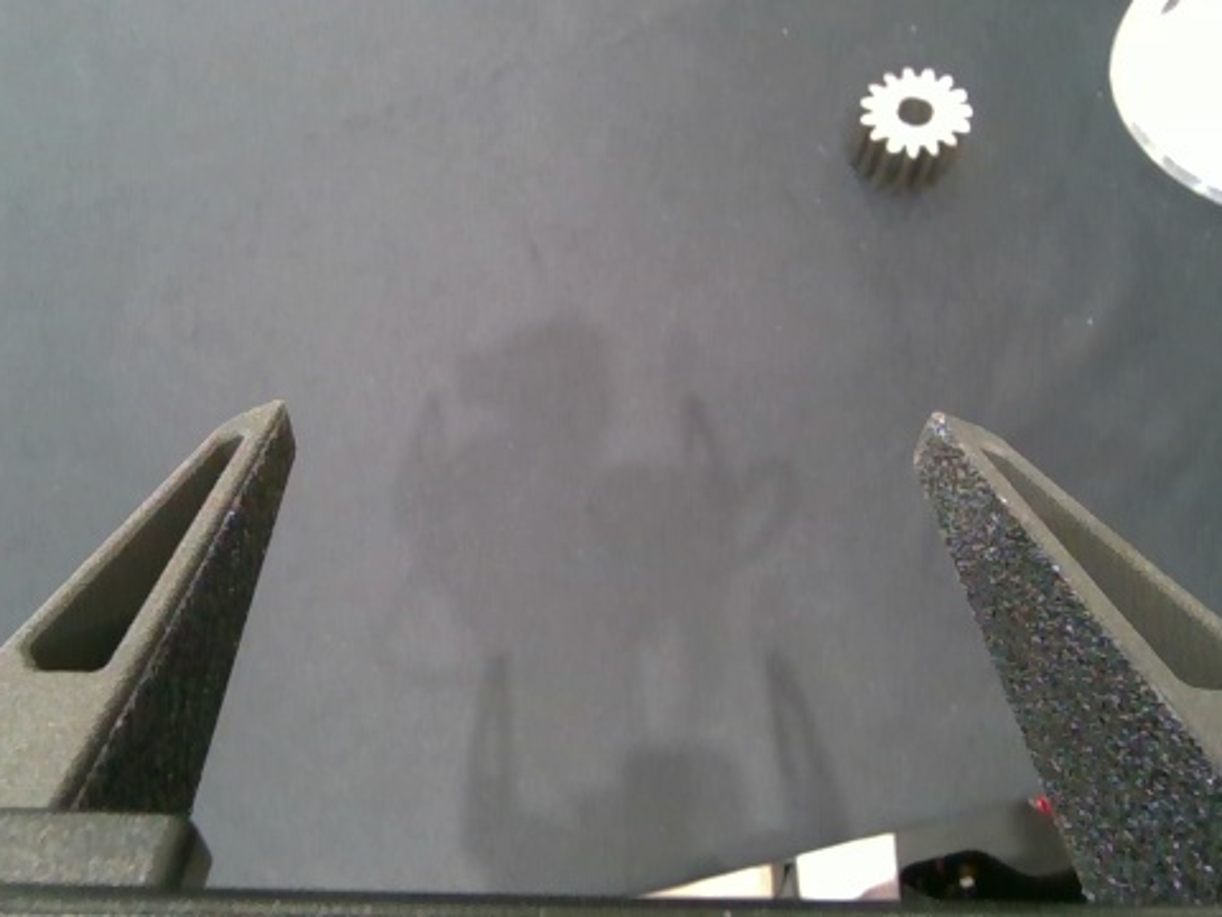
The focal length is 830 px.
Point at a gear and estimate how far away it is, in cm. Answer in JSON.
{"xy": [912, 105], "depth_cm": 33.5}
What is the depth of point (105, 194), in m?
0.397
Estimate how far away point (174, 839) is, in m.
0.061
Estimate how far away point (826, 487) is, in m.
0.318
